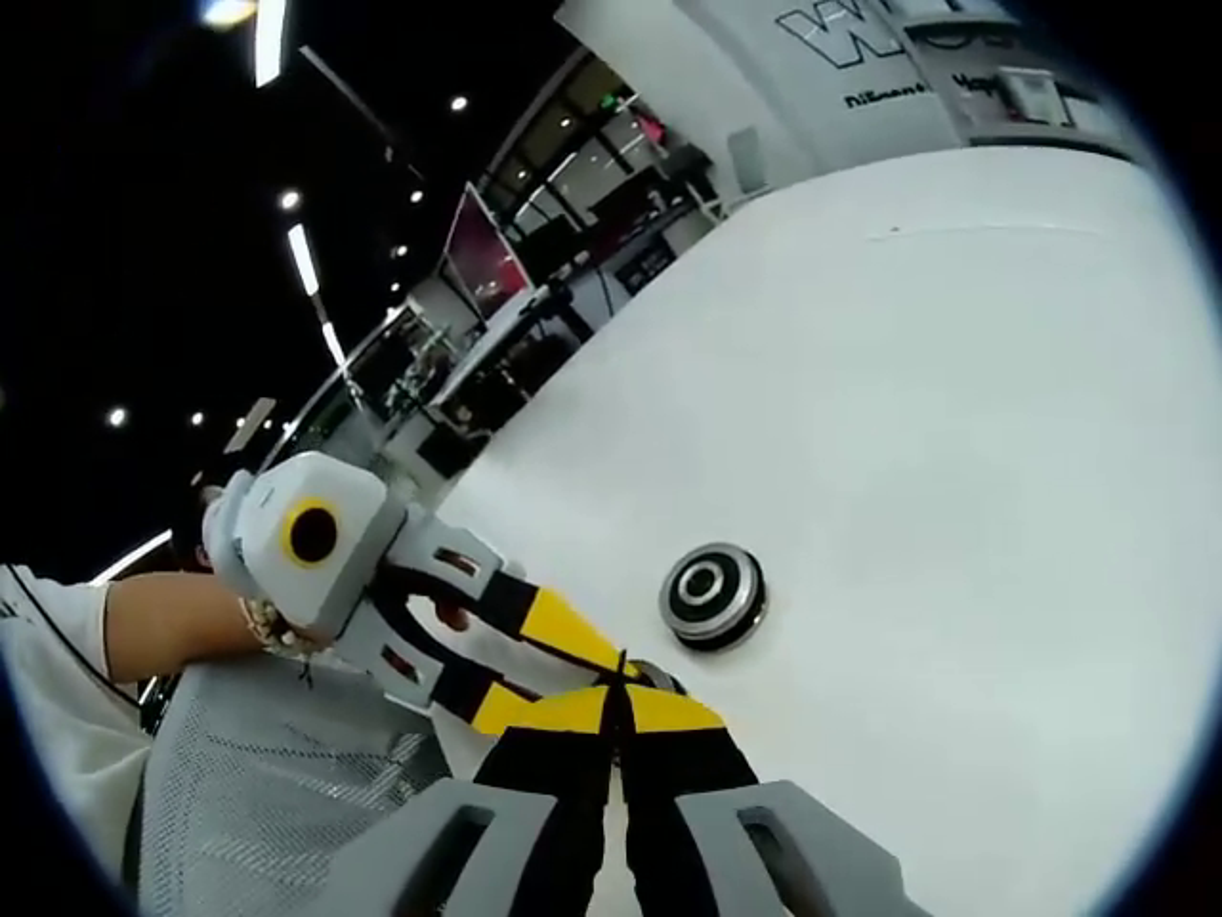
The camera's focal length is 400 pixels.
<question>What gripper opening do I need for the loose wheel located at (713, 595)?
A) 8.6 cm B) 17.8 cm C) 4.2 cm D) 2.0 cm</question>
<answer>C</answer>
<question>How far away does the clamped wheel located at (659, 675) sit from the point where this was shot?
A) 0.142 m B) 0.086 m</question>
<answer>A</answer>
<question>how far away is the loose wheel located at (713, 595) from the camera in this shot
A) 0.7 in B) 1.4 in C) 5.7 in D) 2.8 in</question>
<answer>C</answer>
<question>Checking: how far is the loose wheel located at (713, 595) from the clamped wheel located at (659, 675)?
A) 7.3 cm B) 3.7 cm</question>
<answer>B</answer>
